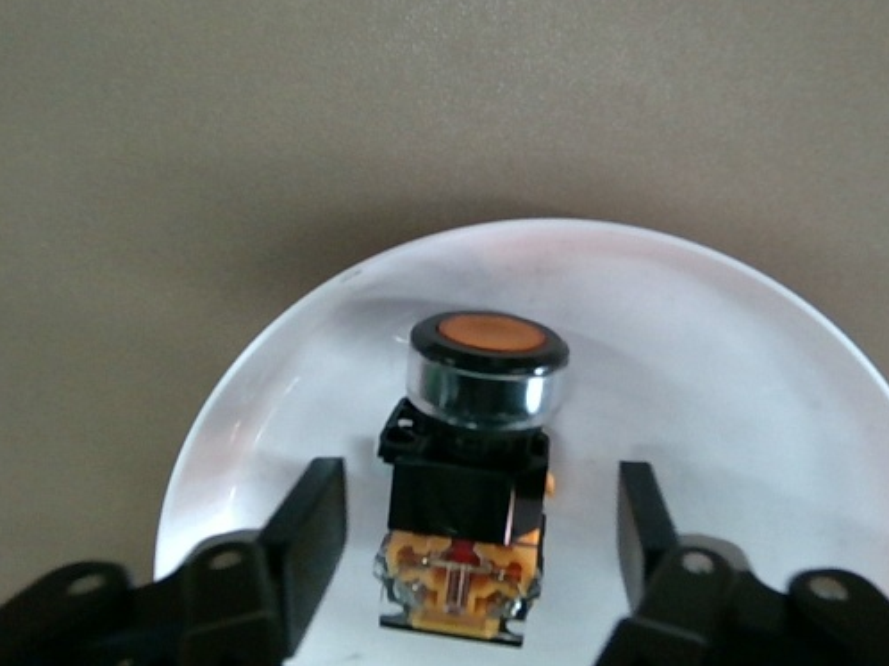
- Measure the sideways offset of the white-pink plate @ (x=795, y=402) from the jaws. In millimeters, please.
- I need to move sideways to line up with the white-pink plate @ (x=795, y=402), and the move is 73 mm to the right.
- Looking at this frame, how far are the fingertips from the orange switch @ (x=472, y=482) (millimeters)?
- The straight-line distance between the gripper tips and the orange switch @ (x=472, y=482) is 25 mm.
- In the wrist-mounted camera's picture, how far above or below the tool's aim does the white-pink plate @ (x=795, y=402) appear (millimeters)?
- Viewed through the wrist-mounted camera, the white-pink plate @ (x=795, y=402) is displaced vertically from the gripper's boresight by 23 mm up.
